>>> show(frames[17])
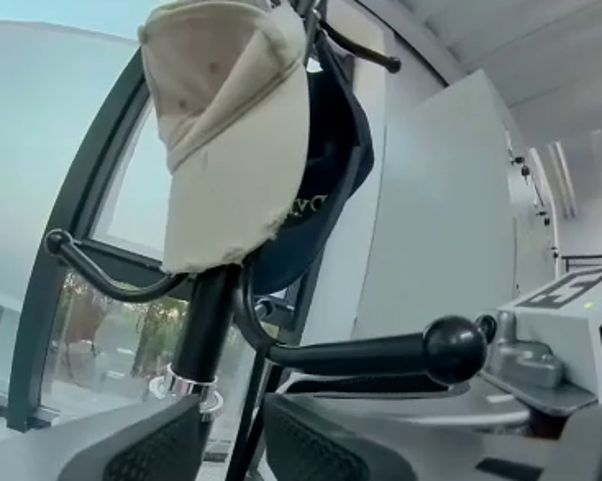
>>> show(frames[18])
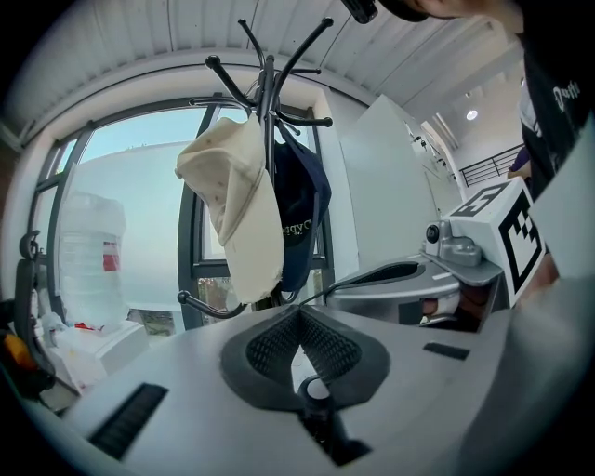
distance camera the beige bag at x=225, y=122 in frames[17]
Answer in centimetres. 13.4 centimeters
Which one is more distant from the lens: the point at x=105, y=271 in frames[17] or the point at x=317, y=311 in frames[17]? the point at x=317, y=311 in frames[17]
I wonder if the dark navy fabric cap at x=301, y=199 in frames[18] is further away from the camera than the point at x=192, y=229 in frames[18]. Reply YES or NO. NO
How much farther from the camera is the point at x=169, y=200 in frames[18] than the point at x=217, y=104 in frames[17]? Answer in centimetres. 57.4 centimeters
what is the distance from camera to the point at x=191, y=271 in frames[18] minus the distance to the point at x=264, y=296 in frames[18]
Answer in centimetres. 52.8 centimeters
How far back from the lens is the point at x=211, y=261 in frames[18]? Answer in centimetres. 73.3 centimeters
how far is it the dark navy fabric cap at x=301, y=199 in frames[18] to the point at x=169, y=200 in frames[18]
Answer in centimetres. 98.3 centimeters
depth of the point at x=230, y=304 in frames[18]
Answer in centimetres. 80.9 centimeters
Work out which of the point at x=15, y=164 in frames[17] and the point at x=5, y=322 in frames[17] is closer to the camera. the point at x=5, y=322 in frames[17]
